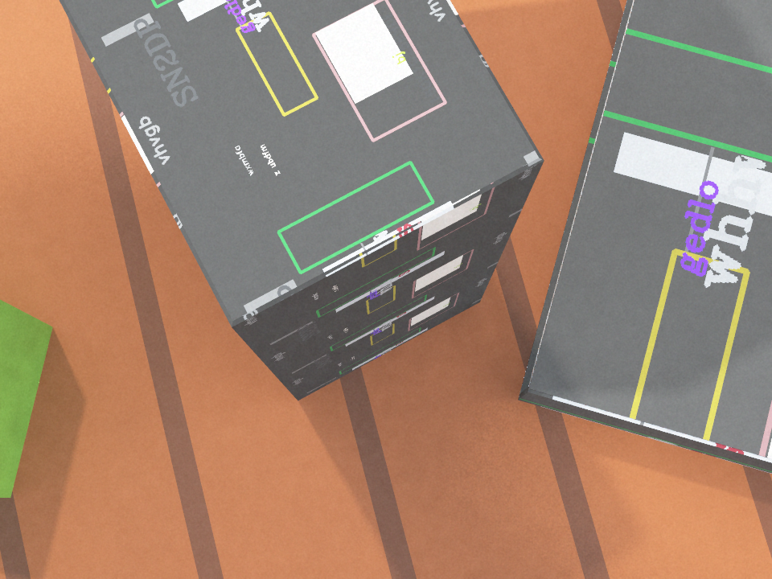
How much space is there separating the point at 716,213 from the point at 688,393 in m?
0.056

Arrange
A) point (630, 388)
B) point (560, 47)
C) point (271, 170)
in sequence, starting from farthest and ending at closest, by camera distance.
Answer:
point (560, 47)
point (630, 388)
point (271, 170)

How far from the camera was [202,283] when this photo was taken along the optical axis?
1.286 ft

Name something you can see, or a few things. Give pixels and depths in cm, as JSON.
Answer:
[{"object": "box", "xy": [320, 162], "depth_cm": 22.7}]

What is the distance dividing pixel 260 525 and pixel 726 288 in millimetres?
160

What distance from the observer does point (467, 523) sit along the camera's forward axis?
378 mm

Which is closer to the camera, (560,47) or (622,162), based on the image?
(622,162)

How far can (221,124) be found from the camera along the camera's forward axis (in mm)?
228

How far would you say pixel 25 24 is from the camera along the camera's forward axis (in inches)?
16.04

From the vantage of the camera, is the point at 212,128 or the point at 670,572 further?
the point at 670,572

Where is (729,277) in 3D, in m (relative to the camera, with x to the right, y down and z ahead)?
(0.103, -0.003, 0.362)

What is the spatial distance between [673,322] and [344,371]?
0.101m

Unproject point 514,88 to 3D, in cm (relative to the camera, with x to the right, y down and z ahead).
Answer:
(4.3, -6.7, 40.3)

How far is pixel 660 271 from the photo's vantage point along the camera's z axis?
1.190 feet

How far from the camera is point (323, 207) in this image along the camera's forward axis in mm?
226

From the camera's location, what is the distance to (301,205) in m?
0.226

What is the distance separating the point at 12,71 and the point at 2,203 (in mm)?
45

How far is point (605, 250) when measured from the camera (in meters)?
0.364
